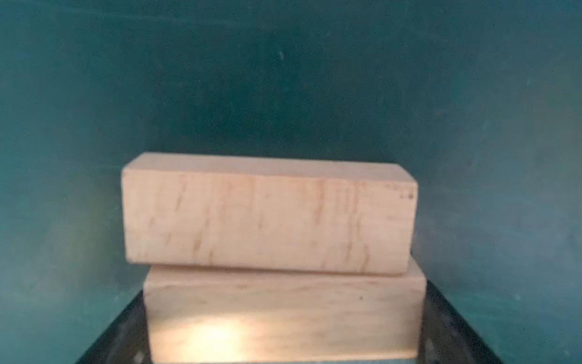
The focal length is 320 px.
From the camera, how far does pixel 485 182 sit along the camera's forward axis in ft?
0.324

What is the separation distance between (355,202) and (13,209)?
10.2cm

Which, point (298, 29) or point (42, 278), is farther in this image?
point (42, 278)

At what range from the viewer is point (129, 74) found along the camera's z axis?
0.083 m

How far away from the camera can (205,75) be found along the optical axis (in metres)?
0.084

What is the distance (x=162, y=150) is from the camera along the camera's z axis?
0.091 m

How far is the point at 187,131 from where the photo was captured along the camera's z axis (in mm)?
89

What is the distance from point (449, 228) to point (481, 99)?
37 millimetres

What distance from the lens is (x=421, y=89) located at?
0.289ft

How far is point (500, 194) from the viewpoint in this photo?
0.328 feet

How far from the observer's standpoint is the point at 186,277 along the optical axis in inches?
3.31

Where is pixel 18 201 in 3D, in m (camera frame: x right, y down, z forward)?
(-0.084, 0.005, 0.094)

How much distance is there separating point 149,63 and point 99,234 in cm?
5.3

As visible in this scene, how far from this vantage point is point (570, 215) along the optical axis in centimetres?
10.3

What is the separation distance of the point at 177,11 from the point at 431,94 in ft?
0.241

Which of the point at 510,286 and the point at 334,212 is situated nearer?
the point at 334,212

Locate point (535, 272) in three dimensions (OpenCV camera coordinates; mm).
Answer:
(76, 25, 110)

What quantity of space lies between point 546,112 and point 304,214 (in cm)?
7.5

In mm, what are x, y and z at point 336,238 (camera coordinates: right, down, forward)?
(11, 12, 83)

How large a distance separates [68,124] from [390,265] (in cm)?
9.6
